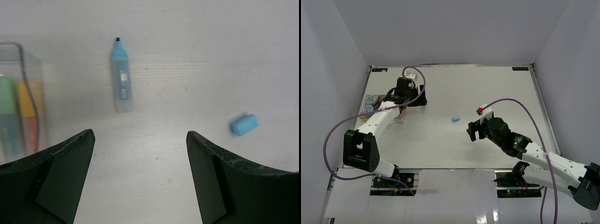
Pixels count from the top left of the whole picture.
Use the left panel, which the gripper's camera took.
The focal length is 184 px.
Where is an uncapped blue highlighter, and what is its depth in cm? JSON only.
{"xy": [120, 81], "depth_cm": 25.2}
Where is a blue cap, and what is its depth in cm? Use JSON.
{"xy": [244, 124], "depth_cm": 29.3}
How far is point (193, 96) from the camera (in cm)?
28.9
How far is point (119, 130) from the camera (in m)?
0.272
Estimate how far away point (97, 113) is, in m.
0.263
